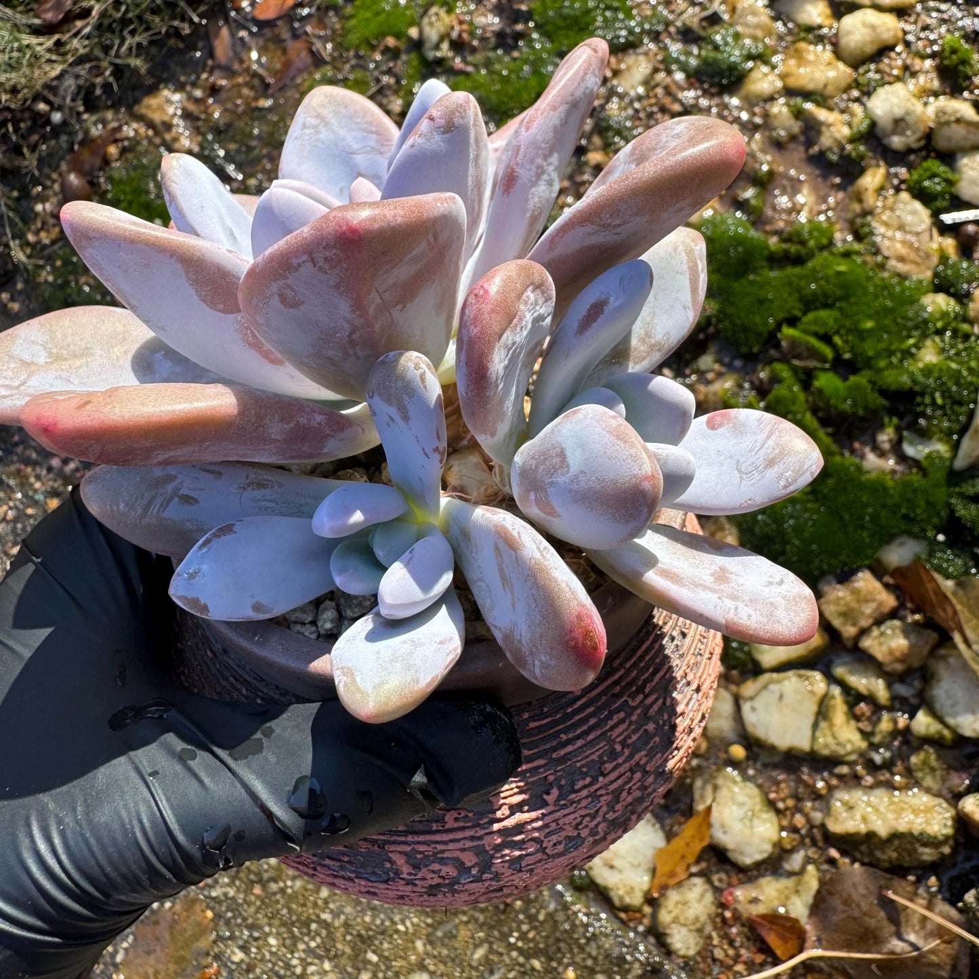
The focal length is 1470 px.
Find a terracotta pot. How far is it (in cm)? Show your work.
Location: (558, 738)
Edges: (194, 688), (695, 742)
Size in the image = √((695 - 194)² + (742 - 688)²) = 504 px
True size ≈ 10.2 cm
Distance from the camera = focal length · true size / size in the image = 1470 · 10.2 / 504 = 29.7 cm
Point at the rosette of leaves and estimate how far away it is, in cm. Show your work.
Location: (402, 566)
Edges: (211, 530), (599, 618)
Size in the image = √((599 - 211)² + (618 - 530)²) = 398 px
True size ≈ 6.9 cm
Distance from the camera = focal length · true size / size in the image = 1470 · 6.9 / 398 = 25.5 cm
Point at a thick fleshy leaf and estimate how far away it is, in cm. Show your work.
Location: (195, 425)
Edges: (22, 419), (374, 431)
Size in the image = √((374 - 22)² + (431 - 419)²) = 352 px
True size ≈ 5.9 cm
Distance from the camera = focal length · true size / size in the image = 1470 · 5.9 / 352 = 24.6 cm
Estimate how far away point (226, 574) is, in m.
0.26
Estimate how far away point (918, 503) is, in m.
0.43
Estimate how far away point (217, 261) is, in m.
0.25
